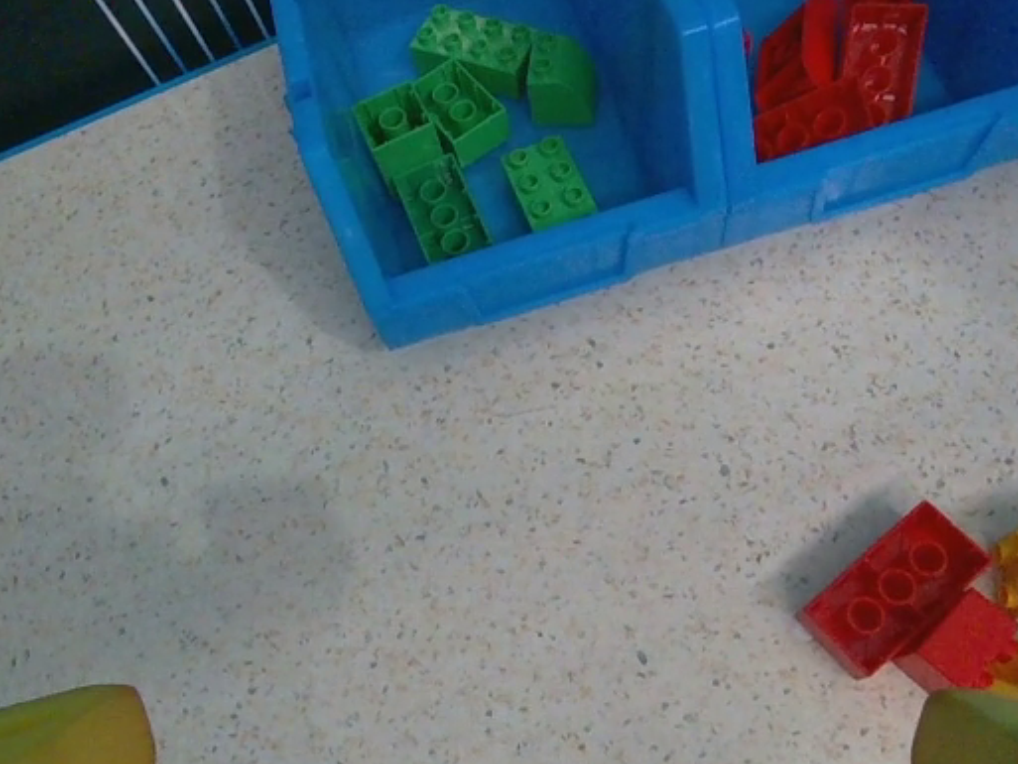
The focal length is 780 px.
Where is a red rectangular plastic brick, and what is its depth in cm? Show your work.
Location: (897, 592)
Edge pixels: (830, 652), (961, 533)
Apparent size = sqrt((961 - 830)**2 + (652 - 533)**2) = 177 px
True size ~ 6.6 cm
Depth = focal length * true size / apparent size = 780 * 6.6 / 177 = 29.1 cm
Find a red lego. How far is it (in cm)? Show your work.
Location: (973, 637)
Edge pixels: (924, 688), (1005, 612)
Apparent size = sqrt((1005 - 924)**2 + (688 - 612)**2) = 111 px
True size ~ 3.9 cm
Depth = focal length * true size / apparent size = 780 * 3.9 / 111 = 27.4 cm
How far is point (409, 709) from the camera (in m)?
0.311
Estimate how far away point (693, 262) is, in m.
0.364
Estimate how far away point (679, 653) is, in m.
0.304
